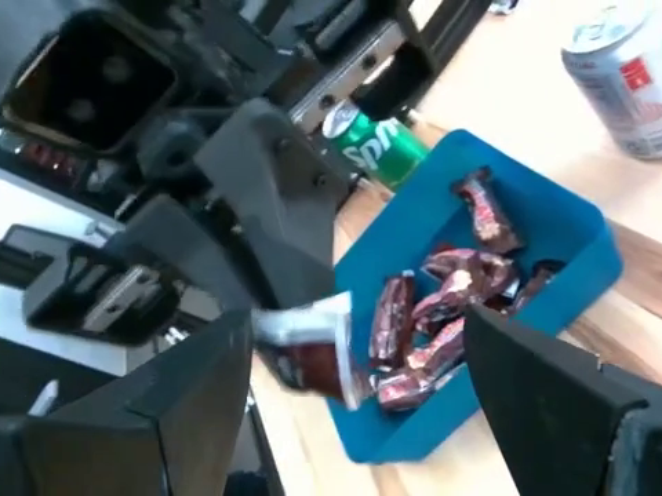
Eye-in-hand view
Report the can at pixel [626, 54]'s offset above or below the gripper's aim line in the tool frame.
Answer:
Up by 7.1 cm.
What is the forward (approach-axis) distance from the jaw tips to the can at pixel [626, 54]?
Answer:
18.9 cm.
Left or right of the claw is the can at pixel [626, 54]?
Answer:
Right.
